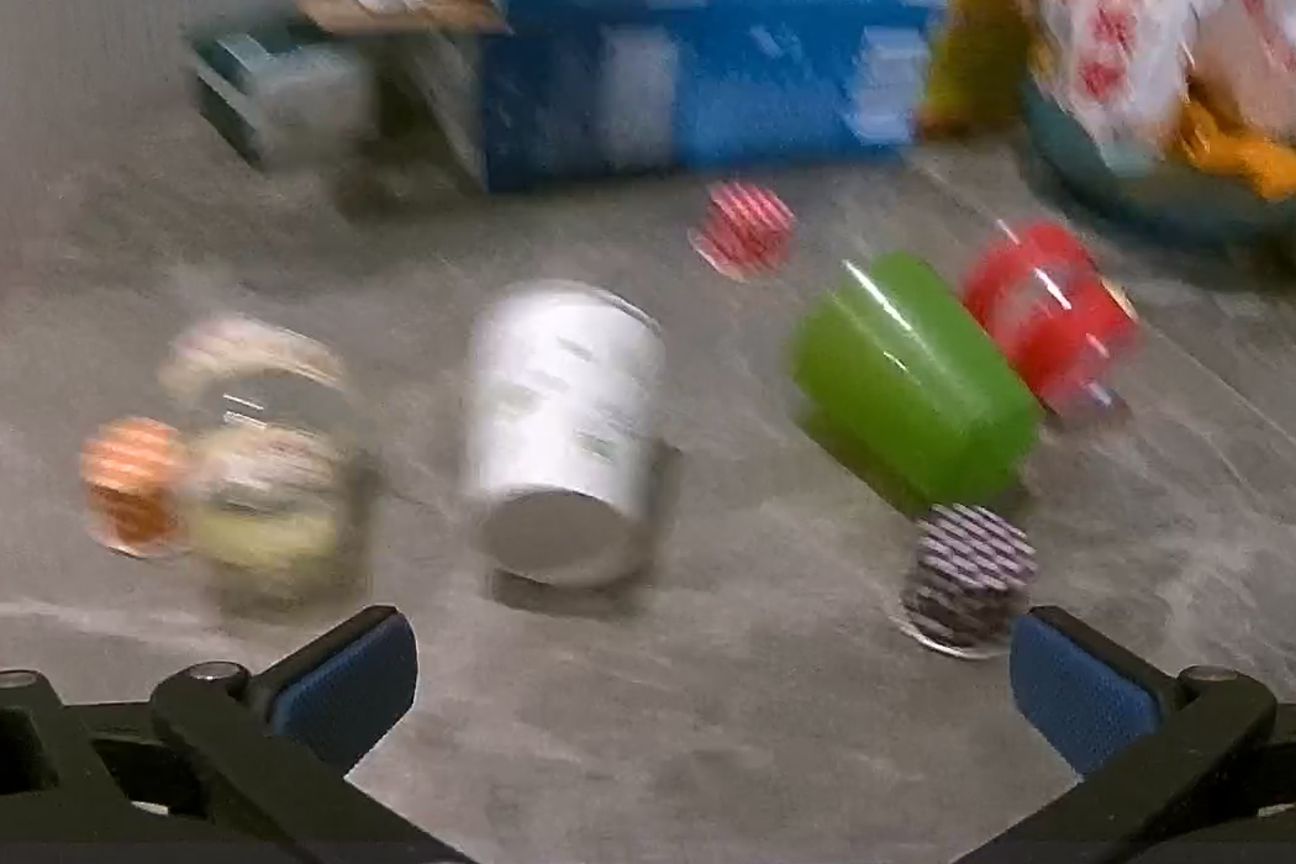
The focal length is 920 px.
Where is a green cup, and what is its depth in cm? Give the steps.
Pixel: (899, 372)
Edge pixels: (832, 293), (999, 492)
Size in pixels = sqrt((999 - 832)**2 + (492 - 293)**2) = 260 px
Real size ~ 9.6 cm
Depth = focal length * real size / size in pixels = 920 * 9.6 / 260 = 34.0 cm
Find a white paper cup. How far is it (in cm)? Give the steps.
Pixel: (563, 361)
Edge pixels: (546, 582), (573, 282)
Size in pixels = sqrt((573 - 546)**2 + (582 - 282)**2) = 301 px
Real size ~ 9.9 cm
Depth = focal length * real size / size in pixels = 920 * 9.9 / 301 = 30.3 cm
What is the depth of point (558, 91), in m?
0.476
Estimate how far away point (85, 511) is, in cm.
28.4
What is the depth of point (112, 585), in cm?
26.2
